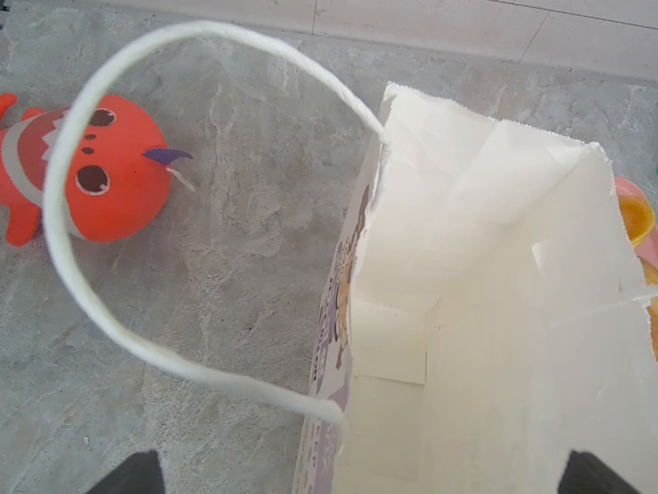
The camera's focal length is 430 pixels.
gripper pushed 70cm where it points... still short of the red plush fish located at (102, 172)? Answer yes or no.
no
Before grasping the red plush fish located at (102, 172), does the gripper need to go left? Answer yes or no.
yes
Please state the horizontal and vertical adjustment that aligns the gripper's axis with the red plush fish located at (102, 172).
left: 20.8cm, then down: 3.2cm
